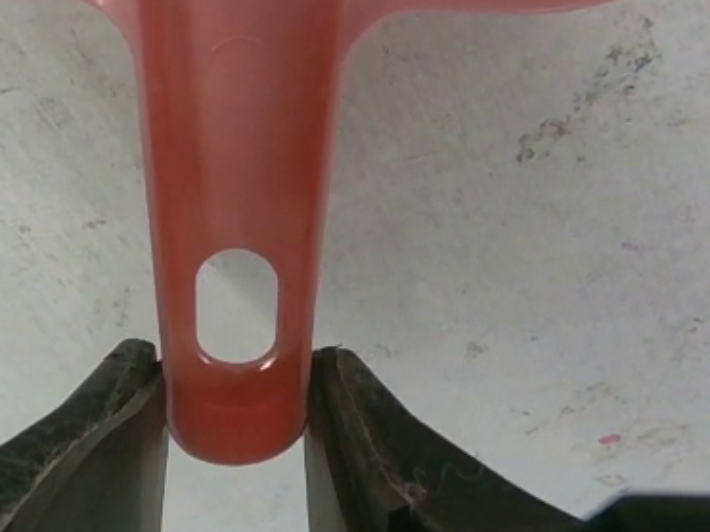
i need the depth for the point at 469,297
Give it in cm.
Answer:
That's 18.4 cm.
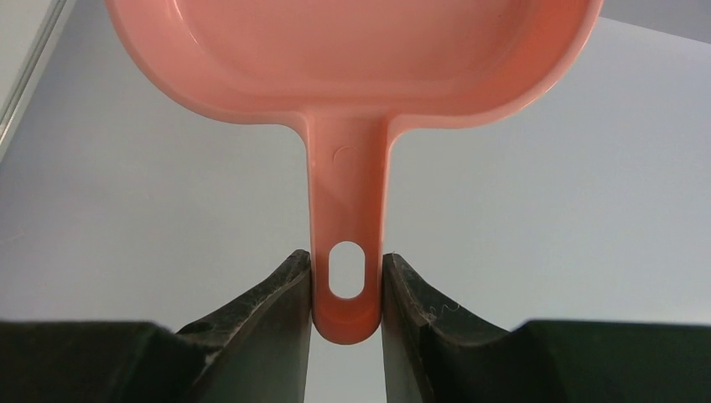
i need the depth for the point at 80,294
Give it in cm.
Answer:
That's 39.9 cm.
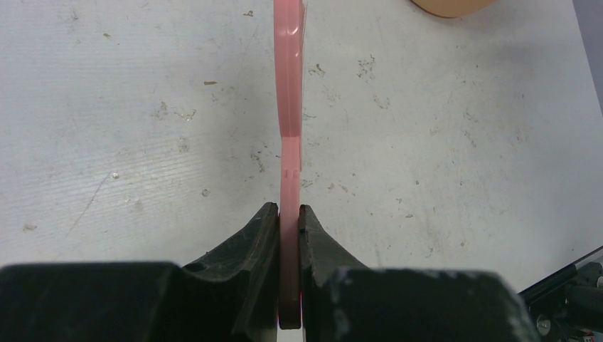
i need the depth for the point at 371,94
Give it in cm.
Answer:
That's 38.0 cm.
